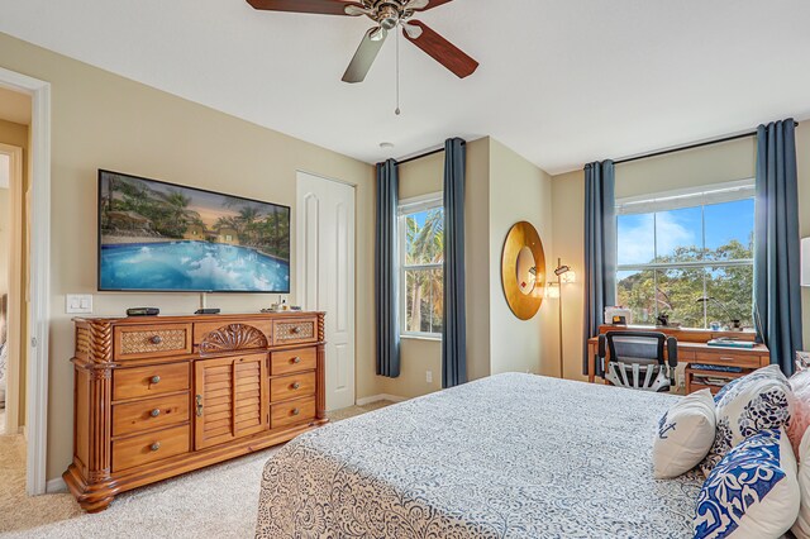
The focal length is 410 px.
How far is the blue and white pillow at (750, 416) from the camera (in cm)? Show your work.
Opposite edges: (699, 464), (791, 407)
Real span: about 33.3 cm
Span in pixels = sqrt((791 - 699)^2 + (464 - 407)^2) = 108 px
Distance from the camera = focal length * real span / span in pixels = 410 * 33.3 / 108 = 126.4 cm
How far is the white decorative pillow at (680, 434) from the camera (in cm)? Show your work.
Opposite edges: (683, 396), (683, 474)
Real span: about 24.7 cm
Span in pixels = 474 - 396 = 78 px
Distance from the camera = focal length * real span / span in pixels = 410 * 24.7 / 78 = 129.8 cm
